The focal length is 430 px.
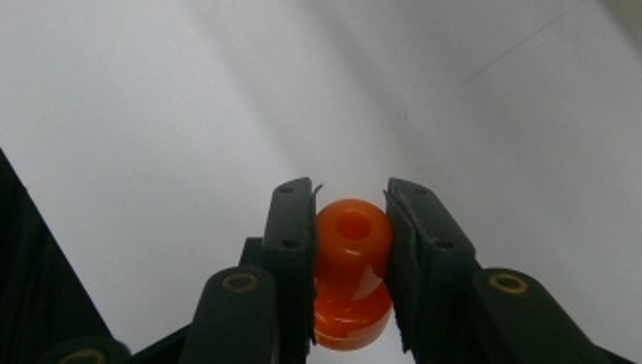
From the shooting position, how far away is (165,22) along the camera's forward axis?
0.725 feet

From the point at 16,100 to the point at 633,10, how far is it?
30.2 cm

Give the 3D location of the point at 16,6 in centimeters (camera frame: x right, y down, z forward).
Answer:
(-16.2, -9.3, 23.1)

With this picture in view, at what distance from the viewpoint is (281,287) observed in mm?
77

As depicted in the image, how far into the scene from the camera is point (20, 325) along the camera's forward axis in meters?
0.287

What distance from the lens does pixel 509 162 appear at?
0.197 meters

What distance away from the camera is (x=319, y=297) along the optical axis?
0.099 metres

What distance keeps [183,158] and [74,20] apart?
9.5cm

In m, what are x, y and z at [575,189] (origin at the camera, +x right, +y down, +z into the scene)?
(0.113, 0.004, 0.192)

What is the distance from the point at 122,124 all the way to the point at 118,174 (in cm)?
2.5

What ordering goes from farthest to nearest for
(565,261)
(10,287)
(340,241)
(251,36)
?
(10,287)
(251,36)
(565,261)
(340,241)

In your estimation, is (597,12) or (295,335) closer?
(295,335)

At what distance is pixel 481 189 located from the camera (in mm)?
197

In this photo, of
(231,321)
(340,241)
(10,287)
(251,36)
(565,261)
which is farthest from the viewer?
(10,287)

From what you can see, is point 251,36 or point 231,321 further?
point 251,36

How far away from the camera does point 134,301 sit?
0.701ft

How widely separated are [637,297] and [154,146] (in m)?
0.234

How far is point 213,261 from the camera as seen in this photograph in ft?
0.693

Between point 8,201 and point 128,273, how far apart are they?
0.124 metres

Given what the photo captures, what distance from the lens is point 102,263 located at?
0.217 meters

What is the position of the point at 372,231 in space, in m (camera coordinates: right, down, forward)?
(0.011, 0.011, 0.096)

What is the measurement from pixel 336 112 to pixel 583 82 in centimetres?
11.0

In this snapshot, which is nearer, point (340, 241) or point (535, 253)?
point (340, 241)
